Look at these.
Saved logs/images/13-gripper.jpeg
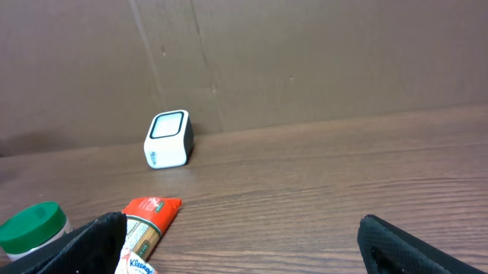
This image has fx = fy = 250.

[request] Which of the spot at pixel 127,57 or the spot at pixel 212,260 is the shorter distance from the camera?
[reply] The spot at pixel 212,260
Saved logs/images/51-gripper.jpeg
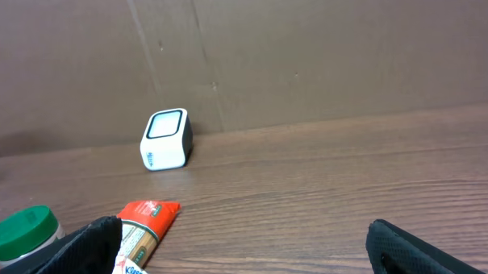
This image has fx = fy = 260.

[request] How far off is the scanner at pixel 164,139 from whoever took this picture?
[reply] ~52.7 centimetres
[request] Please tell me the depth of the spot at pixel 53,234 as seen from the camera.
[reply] ~31.7 centimetres
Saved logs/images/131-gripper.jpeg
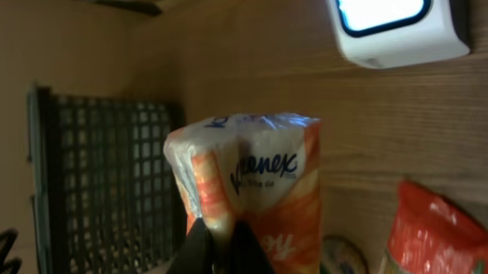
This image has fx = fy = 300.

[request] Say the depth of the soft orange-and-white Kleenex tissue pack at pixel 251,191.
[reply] ~9.3 centimetres
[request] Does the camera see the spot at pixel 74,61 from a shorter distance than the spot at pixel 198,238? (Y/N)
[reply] N
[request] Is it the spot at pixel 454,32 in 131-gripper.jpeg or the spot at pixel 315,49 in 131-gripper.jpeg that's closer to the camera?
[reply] The spot at pixel 454,32 in 131-gripper.jpeg
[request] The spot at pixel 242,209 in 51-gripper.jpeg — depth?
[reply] ~38.7 centimetres
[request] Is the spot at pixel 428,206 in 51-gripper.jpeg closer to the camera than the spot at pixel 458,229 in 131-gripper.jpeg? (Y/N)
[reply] N
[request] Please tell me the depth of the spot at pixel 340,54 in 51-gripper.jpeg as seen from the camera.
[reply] ~54.7 centimetres
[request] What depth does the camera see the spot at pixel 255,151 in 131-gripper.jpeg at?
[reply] ~9.1 centimetres
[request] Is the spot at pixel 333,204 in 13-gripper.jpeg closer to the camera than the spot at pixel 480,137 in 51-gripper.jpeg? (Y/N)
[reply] Y
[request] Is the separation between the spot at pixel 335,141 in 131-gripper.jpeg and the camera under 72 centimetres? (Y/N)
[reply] Y
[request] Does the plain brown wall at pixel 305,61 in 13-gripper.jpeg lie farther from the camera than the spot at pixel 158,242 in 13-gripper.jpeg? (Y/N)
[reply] Y
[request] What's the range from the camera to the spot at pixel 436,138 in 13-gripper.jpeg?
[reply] ~44.7 centimetres
